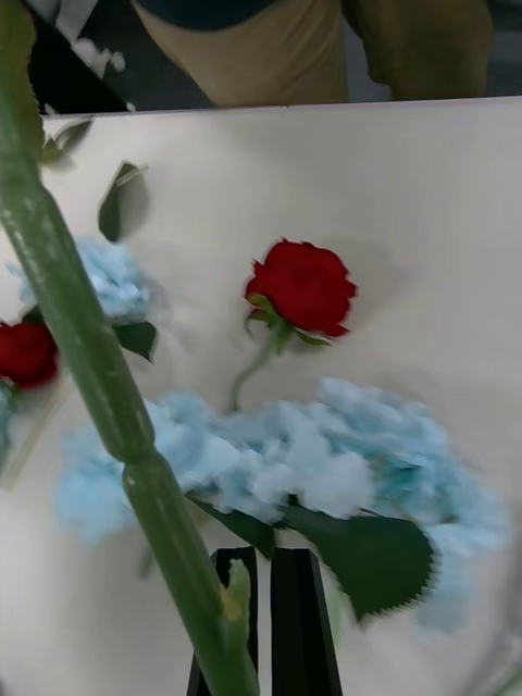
how much deeper in the frame is the spot at pixel (x=103, y=178) than the spot at pixel (x=198, y=291)
[a] 0.137 meters
[b] 0.250 meters
[a]
Estimate the camera's range to the spot at pixel (x=220, y=164).
[a] 2.071 meters
[b] 1.000 meters
[c] 0.483 meters
[d] 0.233 meters
[c]
depth from camera for the spot at pixel (x=396, y=470)
[a] 0.144 meters
[b] 0.259 meters
[c] 0.080 meters
[b]
Depth estimate for the spot at pixel (x=129, y=290), please.
[a] 0.418 meters
[b] 0.870 meters
[a]
Is the spot at pixel (x=281, y=432) nearer to the point the photo was taken from than the spot at pixel (x=82, y=257)?
[a] No
[b] Yes
[b]
Estimate the real-world distance between the spot at pixel (x=281, y=432) and the spot at pixel (x=396, y=470).
[a] 0.074 meters
[b] 0.042 meters
[a]
